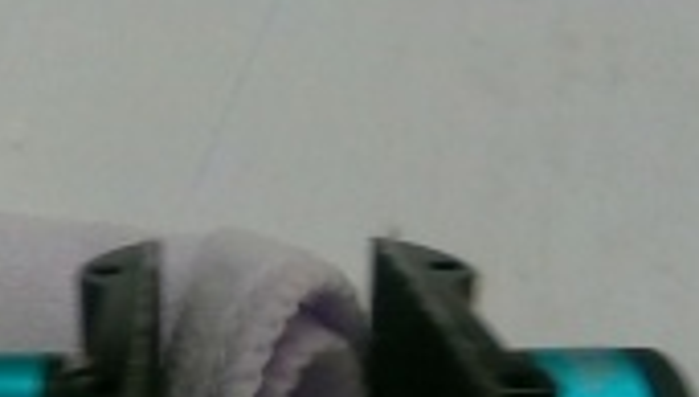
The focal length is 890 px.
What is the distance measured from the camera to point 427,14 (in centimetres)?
20.0

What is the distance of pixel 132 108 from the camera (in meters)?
0.179

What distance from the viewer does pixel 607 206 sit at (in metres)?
0.169

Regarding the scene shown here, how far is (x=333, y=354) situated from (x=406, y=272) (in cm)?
1.2

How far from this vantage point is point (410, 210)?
0.543ft

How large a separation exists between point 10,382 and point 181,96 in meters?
0.114

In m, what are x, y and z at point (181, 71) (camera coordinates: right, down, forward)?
(-0.035, -0.027, 0.187)

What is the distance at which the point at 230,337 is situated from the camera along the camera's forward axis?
88mm

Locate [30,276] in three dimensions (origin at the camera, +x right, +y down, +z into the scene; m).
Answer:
(-0.048, 0.012, 0.129)

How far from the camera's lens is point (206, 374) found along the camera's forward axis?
8.7cm

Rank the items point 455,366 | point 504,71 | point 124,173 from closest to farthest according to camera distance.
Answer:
point 455,366
point 124,173
point 504,71

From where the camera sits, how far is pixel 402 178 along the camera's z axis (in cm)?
17.1

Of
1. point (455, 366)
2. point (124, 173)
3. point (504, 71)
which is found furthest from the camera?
point (504, 71)

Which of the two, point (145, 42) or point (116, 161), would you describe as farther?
point (145, 42)

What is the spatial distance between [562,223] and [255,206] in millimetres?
54

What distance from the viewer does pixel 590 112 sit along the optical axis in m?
0.183

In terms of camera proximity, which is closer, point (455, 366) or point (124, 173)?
point (455, 366)

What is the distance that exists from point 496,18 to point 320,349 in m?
0.123

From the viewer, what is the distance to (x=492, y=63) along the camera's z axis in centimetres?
19.1

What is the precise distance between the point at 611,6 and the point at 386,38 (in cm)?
4.7

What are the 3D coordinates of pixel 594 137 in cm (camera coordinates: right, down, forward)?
(4.4, -1.1, 17.9)

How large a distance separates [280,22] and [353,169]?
45 mm
